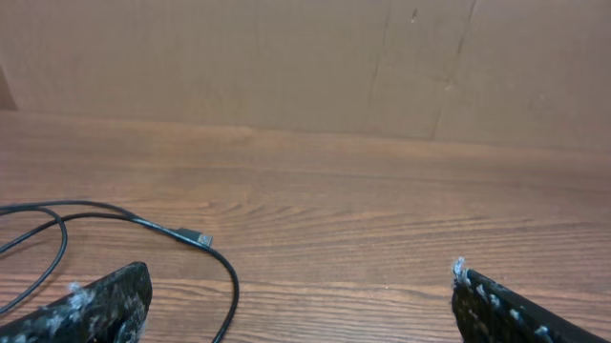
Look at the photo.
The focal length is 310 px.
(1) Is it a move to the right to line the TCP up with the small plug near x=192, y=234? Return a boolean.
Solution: false
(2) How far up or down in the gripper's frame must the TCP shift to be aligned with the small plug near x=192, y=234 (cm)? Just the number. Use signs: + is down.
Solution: 13.5
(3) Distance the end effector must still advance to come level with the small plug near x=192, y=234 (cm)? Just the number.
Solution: 19.8
